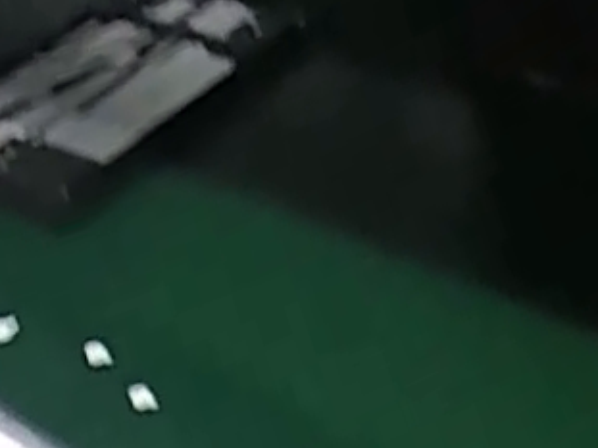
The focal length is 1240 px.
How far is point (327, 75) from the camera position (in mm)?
762

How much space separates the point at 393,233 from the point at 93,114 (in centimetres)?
19.8

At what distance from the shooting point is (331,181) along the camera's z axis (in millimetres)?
767

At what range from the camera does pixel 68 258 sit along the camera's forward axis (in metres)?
0.633

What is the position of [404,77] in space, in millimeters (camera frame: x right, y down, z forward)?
(64, -88, 751)

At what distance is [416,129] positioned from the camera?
0.757 metres

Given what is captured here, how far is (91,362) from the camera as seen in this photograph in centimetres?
58.5

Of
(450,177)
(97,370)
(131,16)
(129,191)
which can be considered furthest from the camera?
(131,16)

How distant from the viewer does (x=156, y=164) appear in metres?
0.704

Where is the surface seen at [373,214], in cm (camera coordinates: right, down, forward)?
(4.6, -0.6, 76.5)

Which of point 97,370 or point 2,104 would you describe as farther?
point 2,104

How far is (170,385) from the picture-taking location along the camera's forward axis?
0.590 meters

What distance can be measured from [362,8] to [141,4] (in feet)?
0.602

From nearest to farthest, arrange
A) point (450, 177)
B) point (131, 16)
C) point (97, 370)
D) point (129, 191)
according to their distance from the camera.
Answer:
point (97, 370) < point (129, 191) < point (450, 177) < point (131, 16)

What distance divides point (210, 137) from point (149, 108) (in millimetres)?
42

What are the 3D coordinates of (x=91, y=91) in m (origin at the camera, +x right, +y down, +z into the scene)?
(-0.129, -0.083, 0.767)

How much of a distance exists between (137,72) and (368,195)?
164 mm

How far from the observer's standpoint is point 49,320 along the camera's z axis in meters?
0.601

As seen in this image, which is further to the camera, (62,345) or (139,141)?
(139,141)

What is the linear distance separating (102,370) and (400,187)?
25.3 centimetres

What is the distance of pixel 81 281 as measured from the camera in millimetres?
612

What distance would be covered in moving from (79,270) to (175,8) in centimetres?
28.8

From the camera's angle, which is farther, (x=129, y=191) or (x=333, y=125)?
(x=333, y=125)
